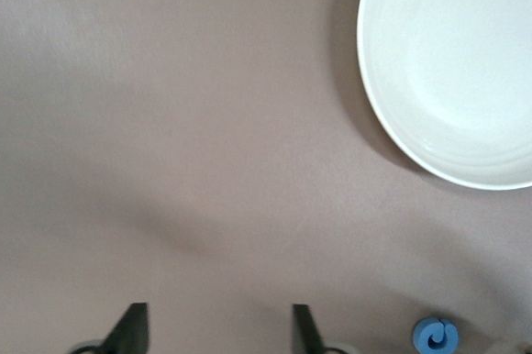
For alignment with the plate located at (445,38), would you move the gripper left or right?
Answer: Right.
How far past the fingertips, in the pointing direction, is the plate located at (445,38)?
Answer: Roughly 87 mm.
